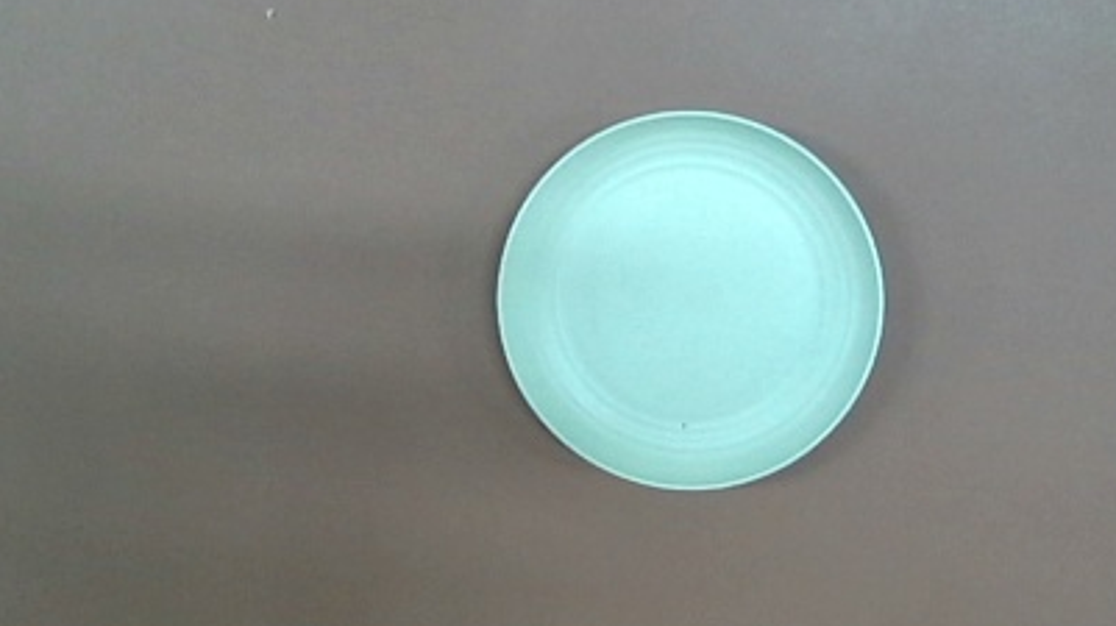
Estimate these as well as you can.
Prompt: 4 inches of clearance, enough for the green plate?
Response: Nope.

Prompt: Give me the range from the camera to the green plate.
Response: 25.3 inches.

